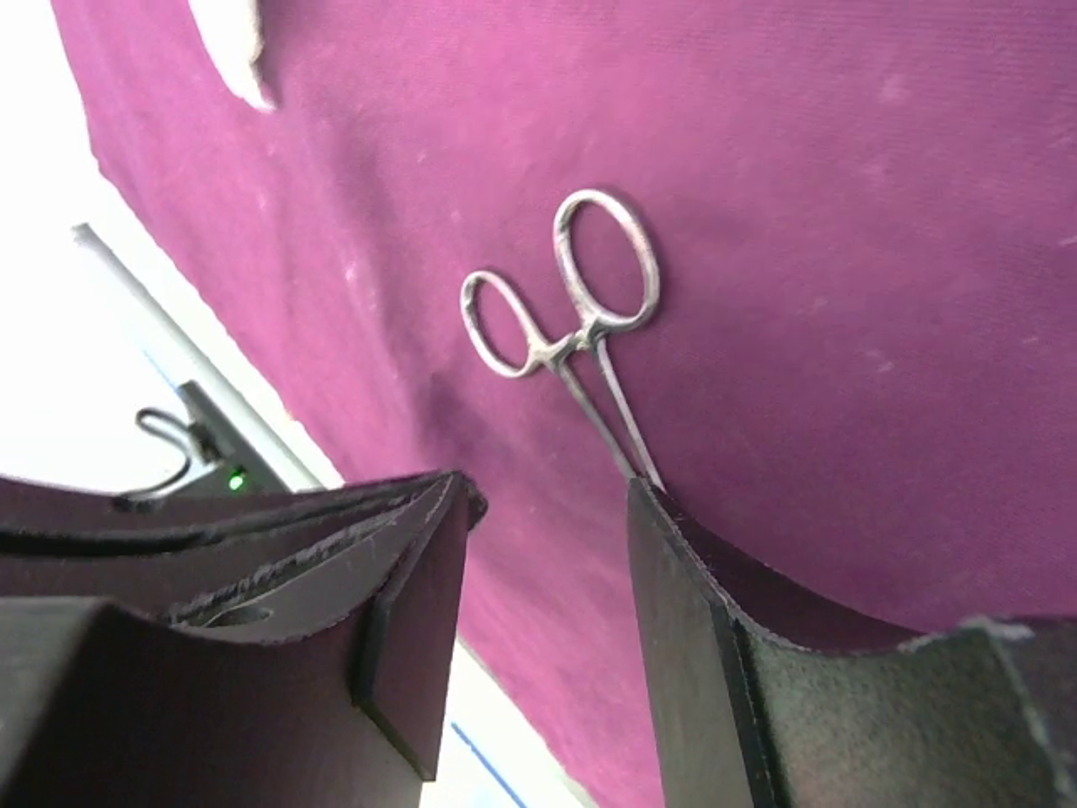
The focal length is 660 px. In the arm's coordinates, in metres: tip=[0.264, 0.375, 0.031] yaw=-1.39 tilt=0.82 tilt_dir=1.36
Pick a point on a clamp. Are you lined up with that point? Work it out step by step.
Clamp: at (586, 325)
Where the gripper would land, going straight down: (599, 458)
Offset right in the picture ≈ -0.003 m
Offset up in the picture ≈ 0.035 m
Picture right, in the arm's axes = (cos(yaw), sin(yaw)) = (cos(-1.39), sin(-1.39)) = (0.180, -0.984)
Picture up, in the arm's axes = (-sin(yaw), cos(yaw)) = (0.984, 0.180)
Move = offset right × picture right + offset up × picture up = -0.003 × (0.180, -0.984) + 0.035 × (0.984, 0.180) = (0.034, 0.009) m
Target = tip + move = (0.264, 0.375) + (0.034, 0.009) = (0.298, 0.384) m
Length of the move = √(0.034² + 0.009²) = 0.035 m
Lined up (within 0.02 m)? 0.035 ≥ 0.02, so no
